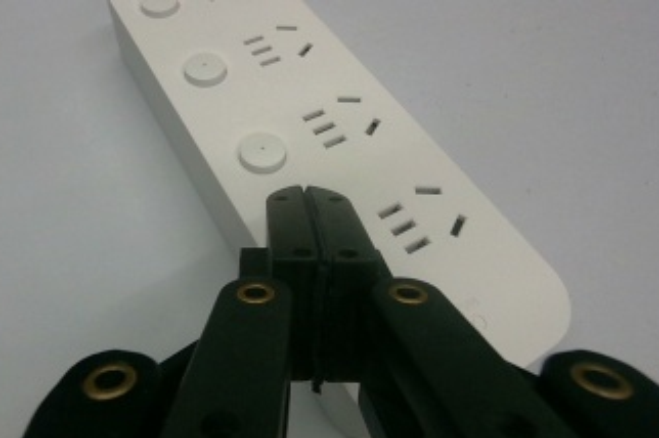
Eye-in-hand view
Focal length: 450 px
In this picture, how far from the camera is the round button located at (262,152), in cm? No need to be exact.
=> Around 14cm.
